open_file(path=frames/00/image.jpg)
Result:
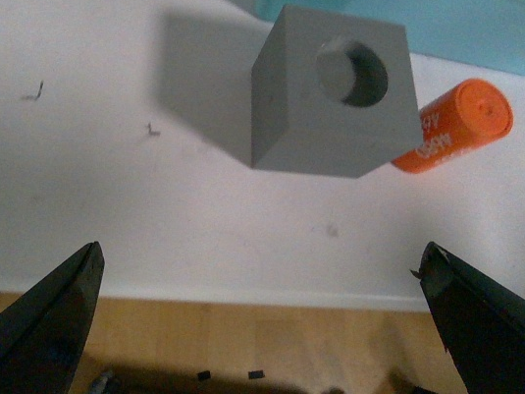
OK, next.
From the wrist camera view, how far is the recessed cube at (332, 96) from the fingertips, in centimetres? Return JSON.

{"result_cm": 18}

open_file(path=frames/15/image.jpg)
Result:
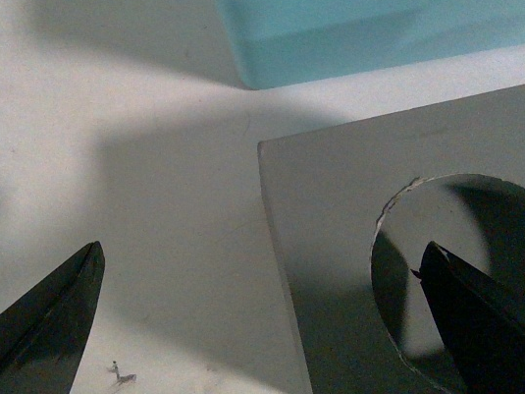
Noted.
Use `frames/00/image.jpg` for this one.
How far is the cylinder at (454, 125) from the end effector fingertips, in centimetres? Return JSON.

{"result_cm": 23}

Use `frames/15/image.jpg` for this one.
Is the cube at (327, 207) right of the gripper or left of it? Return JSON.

{"result": "right"}

